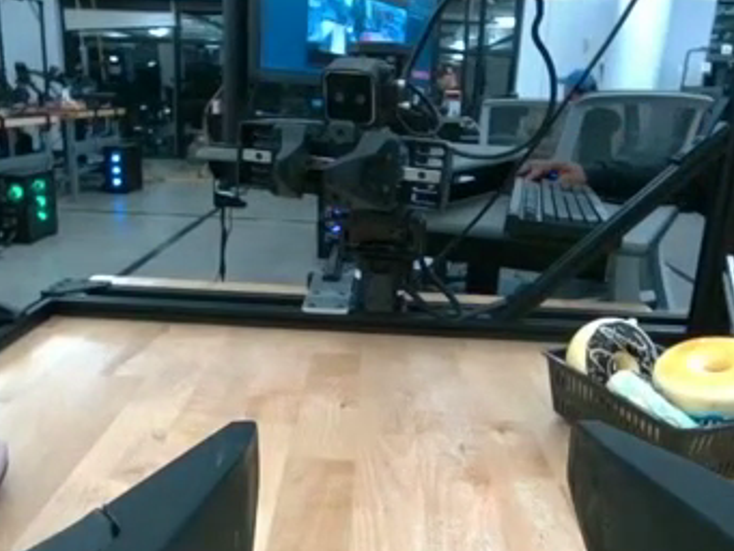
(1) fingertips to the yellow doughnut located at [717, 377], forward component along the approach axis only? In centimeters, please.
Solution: 34.4
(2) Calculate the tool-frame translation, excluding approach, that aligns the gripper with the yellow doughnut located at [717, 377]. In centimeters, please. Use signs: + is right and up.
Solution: [+24.5, -14.4]
